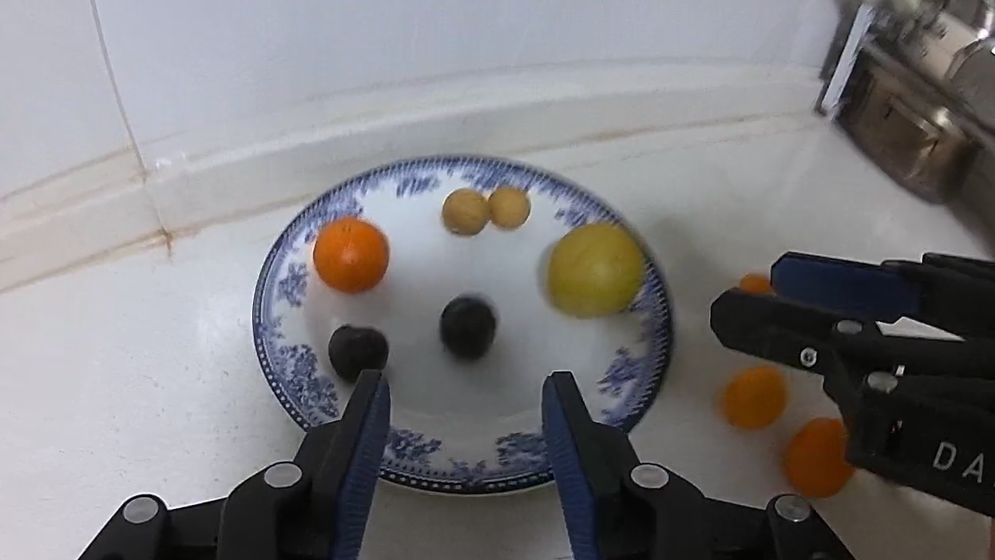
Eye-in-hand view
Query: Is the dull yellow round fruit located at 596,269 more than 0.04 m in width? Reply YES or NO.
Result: YES
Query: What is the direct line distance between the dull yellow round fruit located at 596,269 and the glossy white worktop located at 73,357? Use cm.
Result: approximately 29.2 cm
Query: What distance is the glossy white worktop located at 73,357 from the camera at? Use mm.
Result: approximately 211 mm
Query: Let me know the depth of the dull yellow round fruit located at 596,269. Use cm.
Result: approximately 22.7 cm
